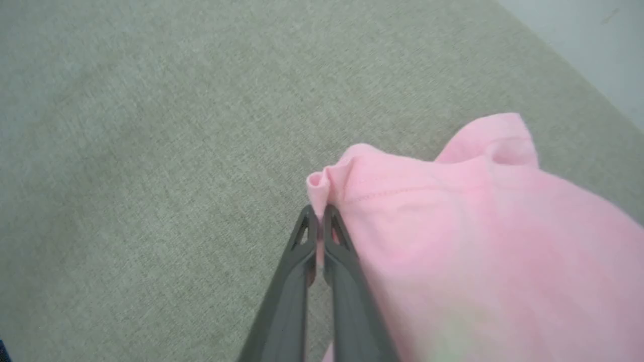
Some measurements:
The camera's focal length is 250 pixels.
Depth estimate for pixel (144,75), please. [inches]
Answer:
Roughly 6.0in from the viewpoint.
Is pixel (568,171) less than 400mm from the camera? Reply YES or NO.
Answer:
YES
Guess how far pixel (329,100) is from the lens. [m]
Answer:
Approximately 0.153m.
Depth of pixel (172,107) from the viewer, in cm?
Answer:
Estimated at 14.6cm.
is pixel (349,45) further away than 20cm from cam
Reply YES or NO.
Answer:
NO
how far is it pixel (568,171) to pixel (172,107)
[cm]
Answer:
Approximately 25.7cm.
